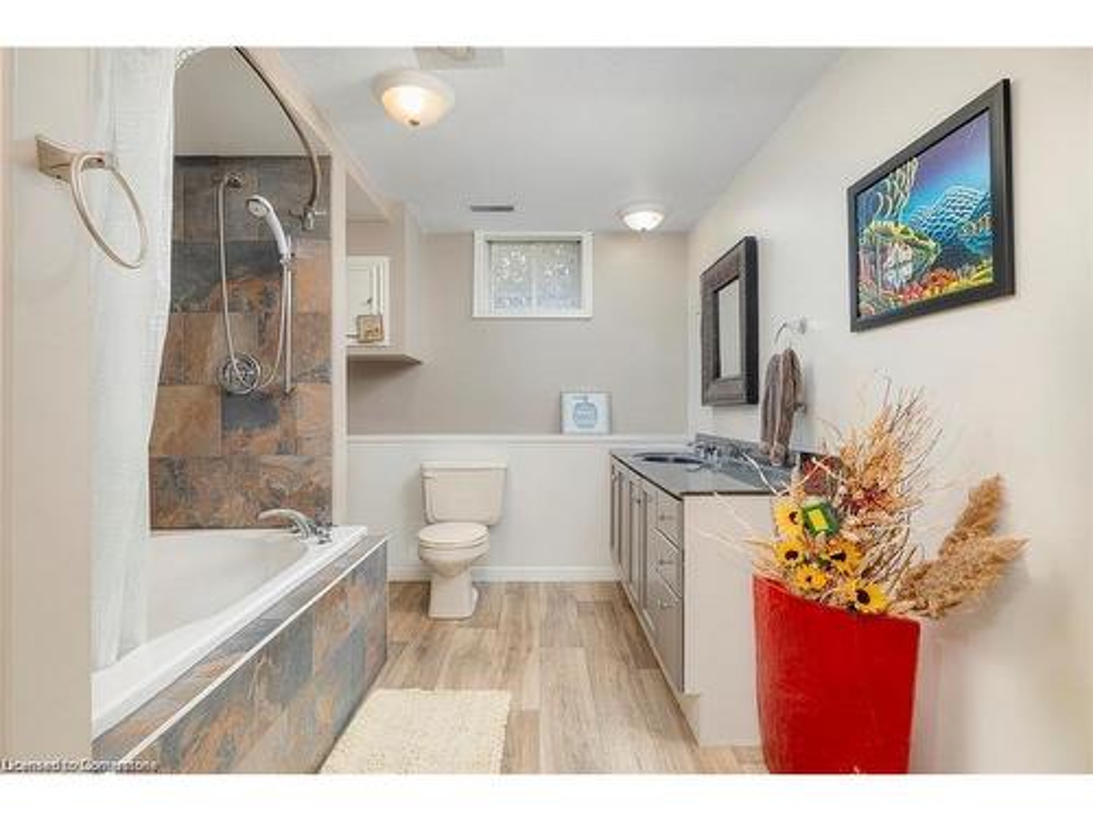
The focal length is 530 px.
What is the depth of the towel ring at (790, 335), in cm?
201.9
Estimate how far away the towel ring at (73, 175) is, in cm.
61.5
